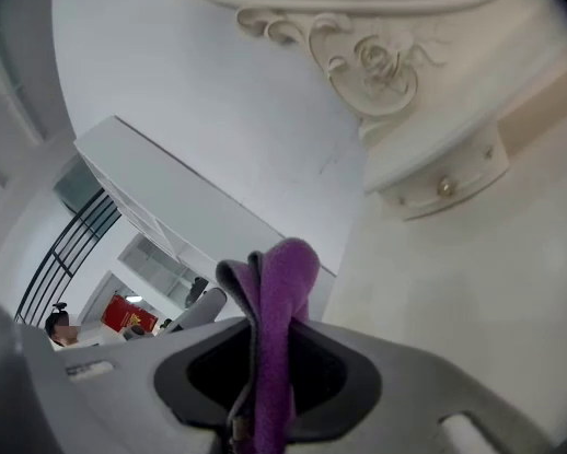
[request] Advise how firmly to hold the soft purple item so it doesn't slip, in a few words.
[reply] Pinch it firmly between the jaws.
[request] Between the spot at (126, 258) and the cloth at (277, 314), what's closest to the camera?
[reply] The cloth at (277, 314)
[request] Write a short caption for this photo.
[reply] Gripper holding a purple cloth beside ornate white furniture
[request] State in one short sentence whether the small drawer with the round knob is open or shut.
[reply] The drawer with the round knob is shut.
